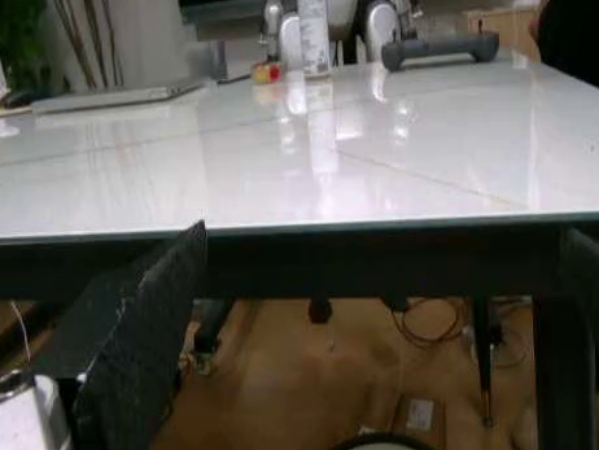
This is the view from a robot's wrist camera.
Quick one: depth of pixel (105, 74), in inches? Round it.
111
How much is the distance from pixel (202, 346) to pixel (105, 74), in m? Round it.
1.90
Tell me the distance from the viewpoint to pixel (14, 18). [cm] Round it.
265
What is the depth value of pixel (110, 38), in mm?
2805
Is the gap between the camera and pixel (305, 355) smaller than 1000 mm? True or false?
false
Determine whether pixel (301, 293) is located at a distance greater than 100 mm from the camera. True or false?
true
